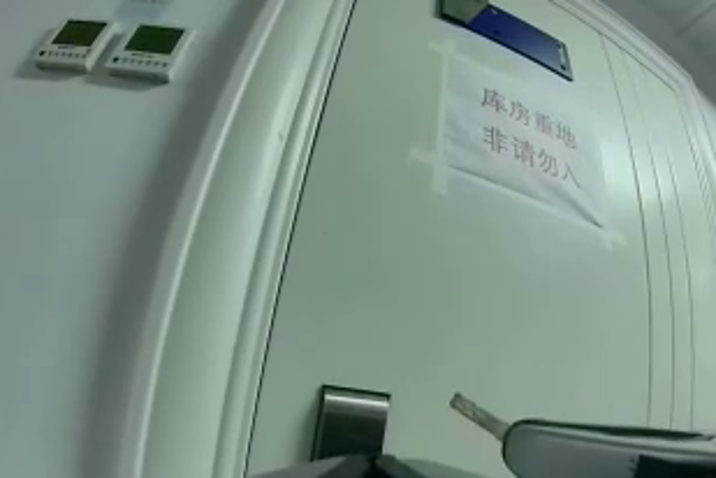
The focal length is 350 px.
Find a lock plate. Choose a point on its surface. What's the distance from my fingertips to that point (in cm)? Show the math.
Where the fingertips would meet: at (384, 449), depth ≈ 11.0 cm
Lock plate: at (355, 418), depth ≈ 32.1 cm
Ahead = object depth − fingertip depth = 32.1 − 11.0 = 21.1 cm
Right of the fingertips ≈ -1.2 cm
Down from the fingertips ≈ 7.1 cm
Straight-line distance = √(ahead² + right² + down²) = √(21.1² + (-1.2)² + 7.1²) = 22.3 cm
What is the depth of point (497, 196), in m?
0.43
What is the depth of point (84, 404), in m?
0.26
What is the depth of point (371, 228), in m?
0.38
